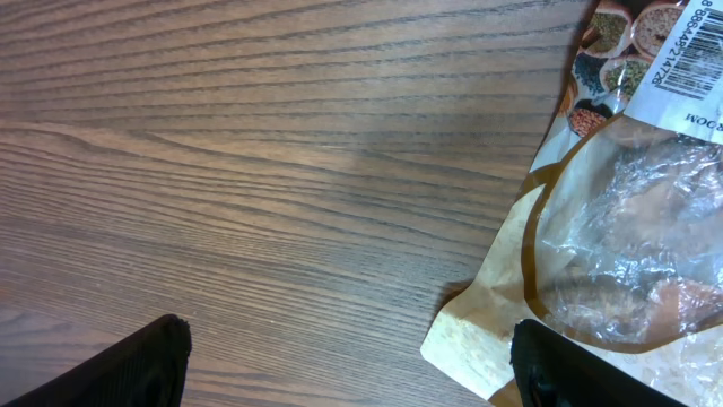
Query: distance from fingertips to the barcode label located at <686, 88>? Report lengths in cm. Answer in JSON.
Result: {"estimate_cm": 12.8}
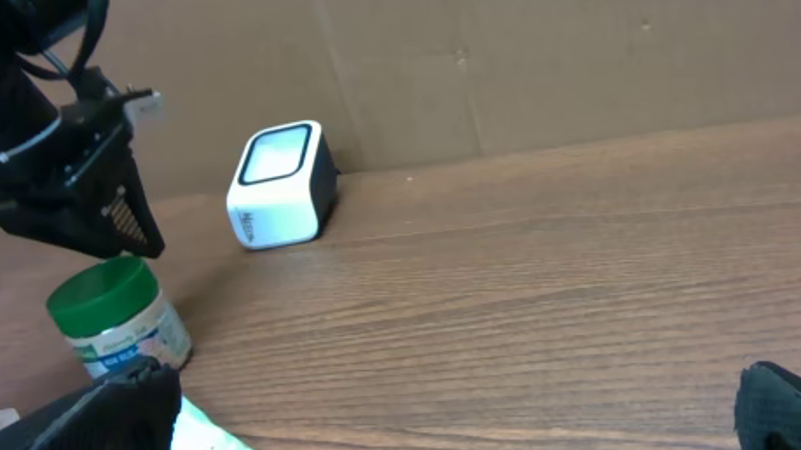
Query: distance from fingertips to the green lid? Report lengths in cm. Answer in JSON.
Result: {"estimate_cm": 37.2}
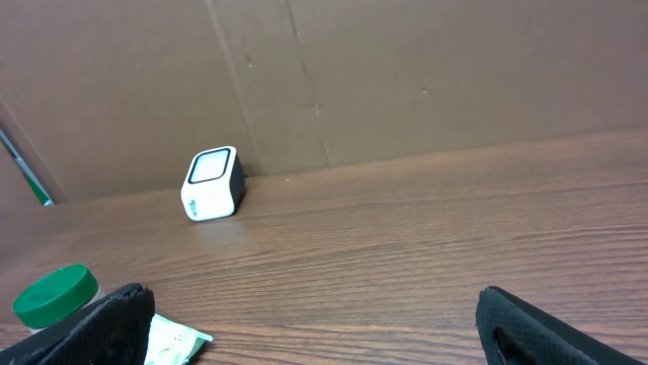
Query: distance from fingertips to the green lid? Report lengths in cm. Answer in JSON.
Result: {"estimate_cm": 35.1}
